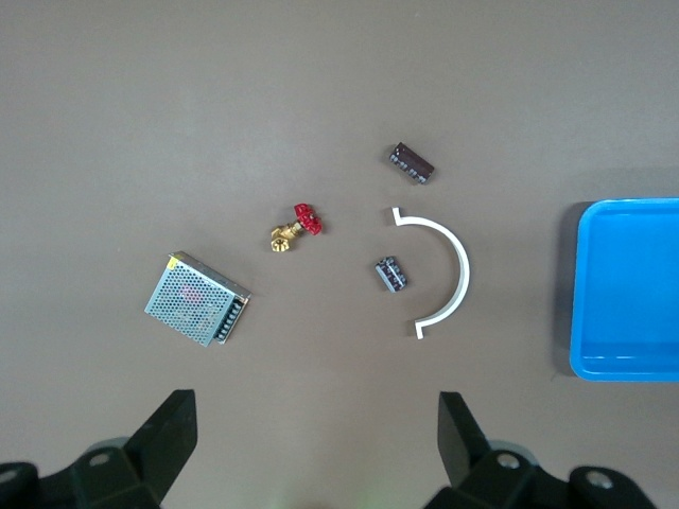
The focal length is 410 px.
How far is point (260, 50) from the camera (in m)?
0.577
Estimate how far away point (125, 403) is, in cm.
68.1
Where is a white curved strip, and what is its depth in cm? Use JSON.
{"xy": [465, 270], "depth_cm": 59.1}
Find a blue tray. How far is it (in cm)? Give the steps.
Pixel: (626, 304)
Edge pixels: (624, 199), (624, 380)
Span in pixels = 380 - 199 = 181 px
Real span ≈ 26.2 cm
Distance from the camera = focal length × real span / span in pixels = 410 × 26.2 / 181 = 59.3 cm
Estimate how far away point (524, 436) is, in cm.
65.2
